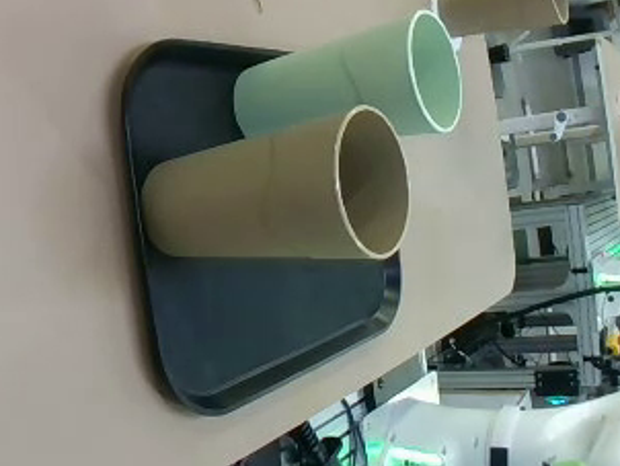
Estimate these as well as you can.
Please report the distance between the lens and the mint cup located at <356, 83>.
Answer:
roughly 495 millimeters
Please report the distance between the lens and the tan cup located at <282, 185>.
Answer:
roughly 401 millimeters
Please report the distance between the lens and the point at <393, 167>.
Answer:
roughly 449 millimeters
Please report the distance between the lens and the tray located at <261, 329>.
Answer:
roughly 576 millimeters
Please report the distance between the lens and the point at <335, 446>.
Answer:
roughly 858 millimeters
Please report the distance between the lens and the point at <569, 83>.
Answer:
roughly 4968 millimeters
